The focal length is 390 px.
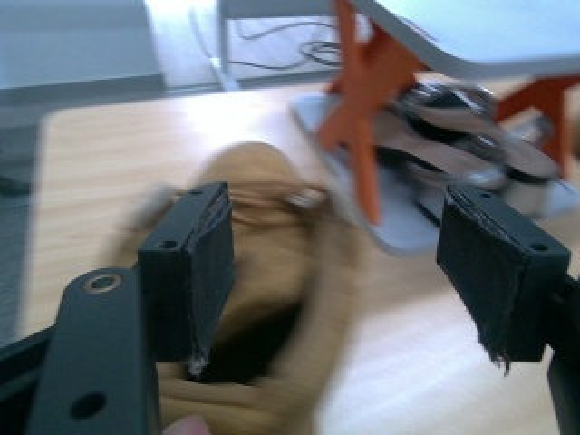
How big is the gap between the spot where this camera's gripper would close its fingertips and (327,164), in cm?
30.6

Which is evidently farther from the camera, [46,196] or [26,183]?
[26,183]

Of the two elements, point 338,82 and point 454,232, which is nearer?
point 454,232

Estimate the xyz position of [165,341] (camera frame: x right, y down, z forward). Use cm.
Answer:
(-2.5, 2.5, 8.2)

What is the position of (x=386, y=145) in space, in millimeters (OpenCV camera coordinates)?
(94, -69, 376)

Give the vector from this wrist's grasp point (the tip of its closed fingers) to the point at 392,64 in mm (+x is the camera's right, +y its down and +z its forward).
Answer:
(63, -105, 169)

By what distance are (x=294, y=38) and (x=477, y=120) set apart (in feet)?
6.32

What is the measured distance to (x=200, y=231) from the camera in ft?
0.28

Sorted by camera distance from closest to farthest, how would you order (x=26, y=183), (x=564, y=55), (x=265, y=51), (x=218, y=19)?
(x=564, y=55)
(x=26, y=183)
(x=218, y=19)
(x=265, y=51)

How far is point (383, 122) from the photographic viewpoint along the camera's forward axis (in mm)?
440

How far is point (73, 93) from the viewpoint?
5.117 feet

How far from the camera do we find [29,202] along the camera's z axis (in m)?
1.18

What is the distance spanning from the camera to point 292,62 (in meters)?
1.96

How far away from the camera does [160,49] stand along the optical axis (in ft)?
6.24

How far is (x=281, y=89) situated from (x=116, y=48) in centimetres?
127.0

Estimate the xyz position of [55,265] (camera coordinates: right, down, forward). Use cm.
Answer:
(-17.7, 3.6, 30.6)

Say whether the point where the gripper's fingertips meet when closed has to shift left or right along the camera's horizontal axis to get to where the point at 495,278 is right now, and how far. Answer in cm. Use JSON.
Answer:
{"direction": "right", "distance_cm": 3.3}

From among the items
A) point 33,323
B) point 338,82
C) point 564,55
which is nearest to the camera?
point 564,55

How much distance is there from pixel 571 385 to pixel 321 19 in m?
2.60

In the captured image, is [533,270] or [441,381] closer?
[533,270]

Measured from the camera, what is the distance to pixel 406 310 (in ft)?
0.97

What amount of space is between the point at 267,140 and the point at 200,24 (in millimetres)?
1893

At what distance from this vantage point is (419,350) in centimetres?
27.3

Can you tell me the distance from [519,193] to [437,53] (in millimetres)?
180

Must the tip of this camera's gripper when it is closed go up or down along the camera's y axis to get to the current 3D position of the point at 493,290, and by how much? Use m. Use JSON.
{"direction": "down", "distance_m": 0.020}

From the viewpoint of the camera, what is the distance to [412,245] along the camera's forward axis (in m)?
0.33

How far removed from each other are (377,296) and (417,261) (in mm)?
53
